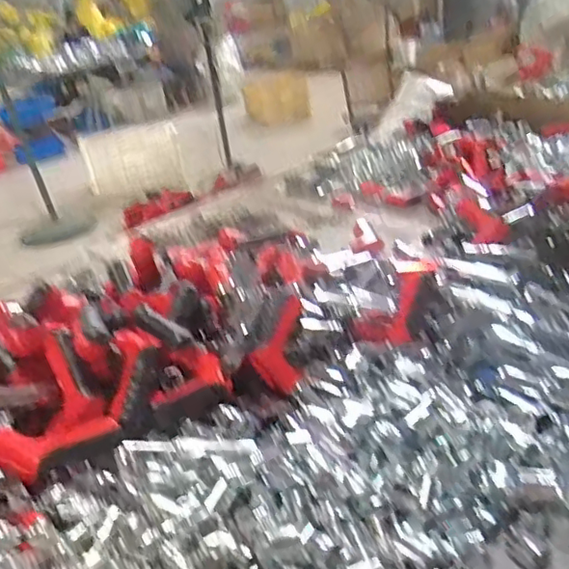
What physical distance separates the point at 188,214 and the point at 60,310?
72.9cm

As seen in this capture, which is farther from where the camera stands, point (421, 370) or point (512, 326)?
point (512, 326)

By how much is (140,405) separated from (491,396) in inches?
17.14

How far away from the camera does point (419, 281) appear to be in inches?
34.62

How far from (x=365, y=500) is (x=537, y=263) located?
0.57m

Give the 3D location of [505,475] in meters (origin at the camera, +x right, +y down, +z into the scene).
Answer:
(0.223, 0.193, 0.597)

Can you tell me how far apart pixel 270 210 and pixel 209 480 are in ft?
2.91

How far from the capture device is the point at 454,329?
89.1 centimetres

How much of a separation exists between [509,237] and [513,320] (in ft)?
0.77

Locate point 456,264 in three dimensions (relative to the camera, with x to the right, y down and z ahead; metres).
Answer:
(0.285, -0.033, 0.979)

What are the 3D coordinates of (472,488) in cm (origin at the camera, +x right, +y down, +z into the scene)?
(18.8, 20.5, 59.4)

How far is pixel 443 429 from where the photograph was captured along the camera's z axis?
64.2cm

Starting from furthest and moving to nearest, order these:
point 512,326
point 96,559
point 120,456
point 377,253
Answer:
point 377,253, point 512,326, point 120,456, point 96,559

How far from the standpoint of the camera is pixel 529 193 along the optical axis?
1.30m

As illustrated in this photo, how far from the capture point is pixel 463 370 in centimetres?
82.7

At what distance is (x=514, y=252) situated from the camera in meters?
0.97

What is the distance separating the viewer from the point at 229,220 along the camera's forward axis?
1380 millimetres

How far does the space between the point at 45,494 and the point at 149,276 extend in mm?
351

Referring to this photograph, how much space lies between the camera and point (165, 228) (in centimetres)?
145.6

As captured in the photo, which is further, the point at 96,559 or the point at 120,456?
the point at 120,456

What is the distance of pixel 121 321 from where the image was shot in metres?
0.78

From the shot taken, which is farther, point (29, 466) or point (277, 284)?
point (277, 284)

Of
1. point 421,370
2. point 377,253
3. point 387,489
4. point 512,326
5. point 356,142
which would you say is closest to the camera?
point 387,489
